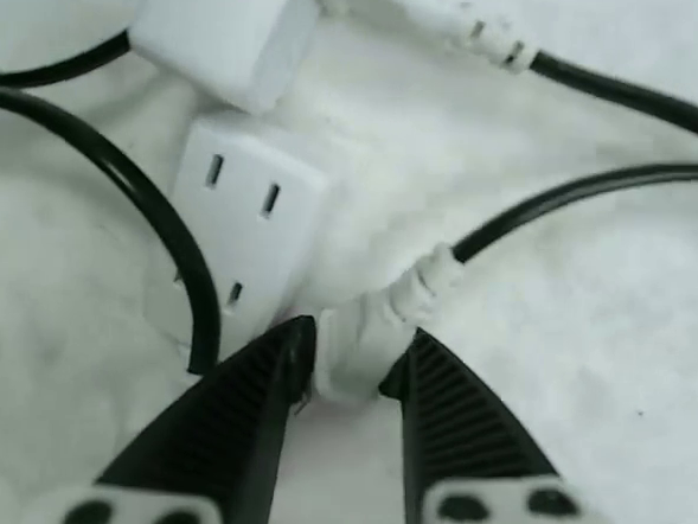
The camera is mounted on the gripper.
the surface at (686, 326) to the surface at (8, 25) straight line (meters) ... 0.169
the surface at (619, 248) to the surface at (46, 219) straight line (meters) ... 0.137
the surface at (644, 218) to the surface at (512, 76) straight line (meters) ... 0.040
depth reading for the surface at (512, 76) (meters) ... 0.110
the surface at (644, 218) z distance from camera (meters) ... 0.111
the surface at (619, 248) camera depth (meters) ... 0.113
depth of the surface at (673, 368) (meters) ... 0.116
